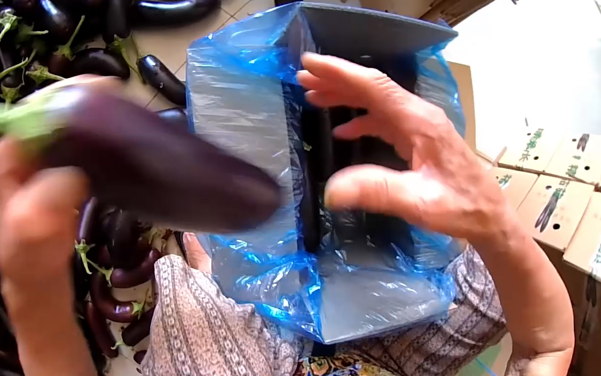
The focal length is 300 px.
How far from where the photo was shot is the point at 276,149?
31.9cm

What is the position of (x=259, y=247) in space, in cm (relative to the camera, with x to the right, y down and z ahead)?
(-4.3, 6.2, 31.1)

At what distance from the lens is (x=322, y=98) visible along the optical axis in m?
0.22

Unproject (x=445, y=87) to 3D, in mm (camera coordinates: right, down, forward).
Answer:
(200, -140, 363)

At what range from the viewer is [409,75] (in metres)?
0.37

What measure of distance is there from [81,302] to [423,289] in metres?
0.70

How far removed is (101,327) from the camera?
535 mm

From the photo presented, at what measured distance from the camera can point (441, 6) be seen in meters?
0.36

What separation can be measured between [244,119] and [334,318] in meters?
0.23

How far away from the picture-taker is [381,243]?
46.7 cm

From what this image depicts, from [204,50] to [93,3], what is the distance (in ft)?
1.13

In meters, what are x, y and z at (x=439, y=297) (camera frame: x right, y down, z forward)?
(0.164, 0.118, 0.305)

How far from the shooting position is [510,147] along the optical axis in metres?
0.81

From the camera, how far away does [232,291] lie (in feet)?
1.04

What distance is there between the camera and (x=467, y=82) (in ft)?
1.21
